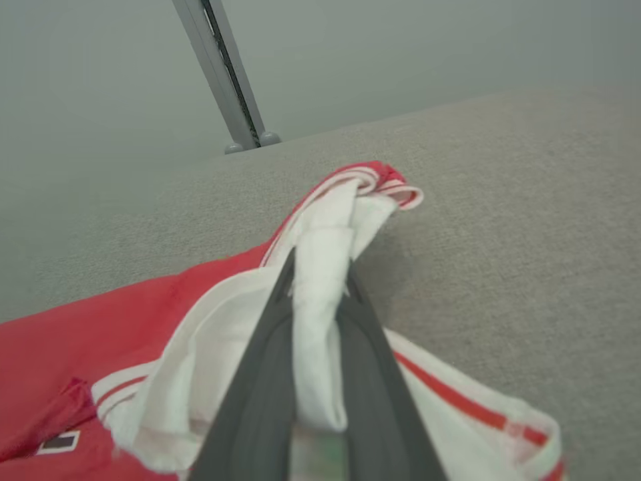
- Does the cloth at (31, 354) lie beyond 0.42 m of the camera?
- no
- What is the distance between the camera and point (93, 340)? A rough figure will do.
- 0.17 m
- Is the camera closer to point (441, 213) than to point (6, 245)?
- yes
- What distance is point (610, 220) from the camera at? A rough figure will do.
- 0.17 m
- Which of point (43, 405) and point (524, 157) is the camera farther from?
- point (524, 157)
